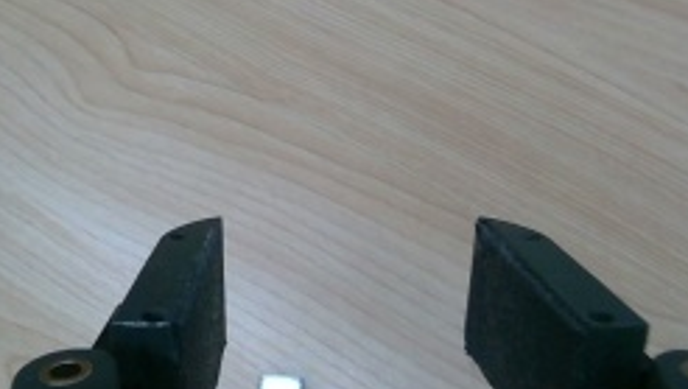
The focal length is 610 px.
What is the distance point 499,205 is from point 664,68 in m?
0.10

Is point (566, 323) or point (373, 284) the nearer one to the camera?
point (566, 323)

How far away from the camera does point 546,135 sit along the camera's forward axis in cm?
22.9

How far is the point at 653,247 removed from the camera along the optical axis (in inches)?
8.03

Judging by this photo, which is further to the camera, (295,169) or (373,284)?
(295,169)

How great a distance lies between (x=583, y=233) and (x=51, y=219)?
18.2 cm

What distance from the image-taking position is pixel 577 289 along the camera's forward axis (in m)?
0.08

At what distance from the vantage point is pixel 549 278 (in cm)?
8.3

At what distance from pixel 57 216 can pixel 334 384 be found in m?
0.11

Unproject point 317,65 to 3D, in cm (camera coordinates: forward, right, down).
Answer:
(24.7, -1.1, -5.1)

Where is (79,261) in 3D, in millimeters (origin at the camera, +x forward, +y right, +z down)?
(197, -89, 23)

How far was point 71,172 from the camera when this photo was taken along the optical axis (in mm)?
217

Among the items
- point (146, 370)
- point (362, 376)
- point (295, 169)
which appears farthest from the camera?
point (295, 169)

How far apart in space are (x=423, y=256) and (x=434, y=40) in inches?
3.92

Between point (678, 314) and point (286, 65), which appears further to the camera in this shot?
point (286, 65)

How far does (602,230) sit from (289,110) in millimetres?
118

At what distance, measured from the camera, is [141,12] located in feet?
0.86

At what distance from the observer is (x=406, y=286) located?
0.639 ft

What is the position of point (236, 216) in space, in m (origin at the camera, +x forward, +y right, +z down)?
(0.208, -0.037, 0.008)

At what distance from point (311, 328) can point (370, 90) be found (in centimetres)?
10.0

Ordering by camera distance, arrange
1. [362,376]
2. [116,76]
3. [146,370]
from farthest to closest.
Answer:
[116,76], [362,376], [146,370]

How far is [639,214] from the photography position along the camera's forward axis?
21.1cm

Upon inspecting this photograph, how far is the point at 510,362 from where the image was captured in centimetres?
9.0
